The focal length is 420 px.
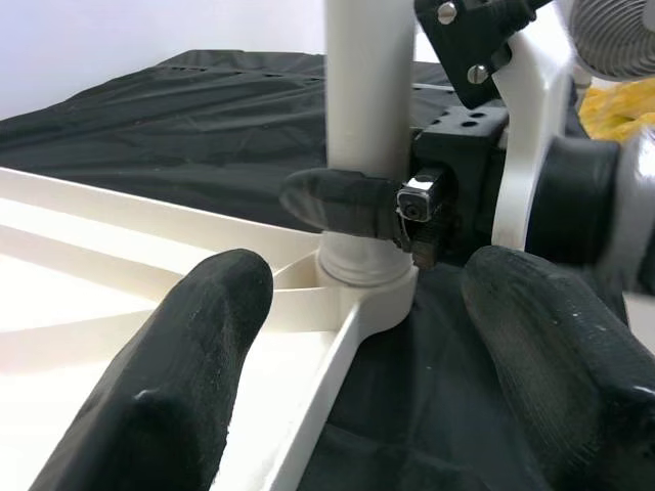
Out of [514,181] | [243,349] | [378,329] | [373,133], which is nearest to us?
[243,349]

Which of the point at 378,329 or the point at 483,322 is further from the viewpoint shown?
the point at 378,329

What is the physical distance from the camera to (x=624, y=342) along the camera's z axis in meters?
0.060

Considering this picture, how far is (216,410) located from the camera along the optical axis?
0.212 feet

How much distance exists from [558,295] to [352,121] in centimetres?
11.0

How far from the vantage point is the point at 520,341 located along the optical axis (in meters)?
0.075

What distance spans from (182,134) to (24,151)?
0.143 meters

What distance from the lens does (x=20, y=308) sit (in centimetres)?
21.9

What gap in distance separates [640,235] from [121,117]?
47.0cm

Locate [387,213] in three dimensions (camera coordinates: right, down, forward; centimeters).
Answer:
(2.0, -1.1, 14.9)

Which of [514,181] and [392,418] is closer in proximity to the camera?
[514,181]

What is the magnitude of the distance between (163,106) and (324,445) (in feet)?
1.401

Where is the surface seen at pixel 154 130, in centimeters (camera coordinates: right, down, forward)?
(-17.6, -11.3, 41.1)

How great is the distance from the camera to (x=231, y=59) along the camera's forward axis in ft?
2.063

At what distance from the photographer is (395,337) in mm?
202

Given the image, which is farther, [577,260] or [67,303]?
[67,303]

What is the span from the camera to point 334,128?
16.7 cm

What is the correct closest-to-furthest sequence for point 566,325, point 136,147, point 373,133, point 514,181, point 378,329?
point 566,325
point 514,181
point 373,133
point 378,329
point 136,147

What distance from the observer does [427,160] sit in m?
0.144

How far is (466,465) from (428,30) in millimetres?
150

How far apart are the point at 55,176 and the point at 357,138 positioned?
29.4 centimetres

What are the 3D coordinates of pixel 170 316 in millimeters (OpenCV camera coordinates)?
(-26, 12, 66)

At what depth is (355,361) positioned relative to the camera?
191mm
